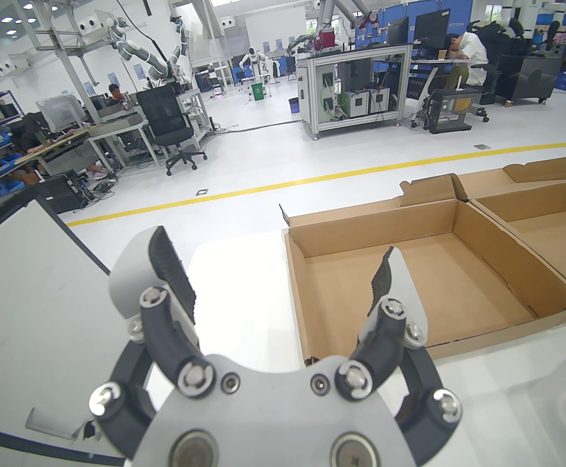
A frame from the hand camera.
Input: From where this photo was taken, how far away is the spot at x=100, y=72?
a) 14.8 metres b) 3.5 metres c) 30.4 metres d) 7.2 metres
Output: b
Input: Which one's nearer, the spot at x=131, y=220 or the spot at x=386, y=32?
a) the spot at x=386, y=32 b) the spot at x=131, y=220
Output: b
Input: From the camera, how far is the spot at x=207, y=137?
a) 2.6 metres b) 1.8 metres c) 3.8 metres
Output: c
Input: Compute the depth of the spot at x=85, y=352 in camera coordinates.
a) 0.8 metres b) 0.4 metres c) 1.5 metres d) 2.9 metres
Output: b
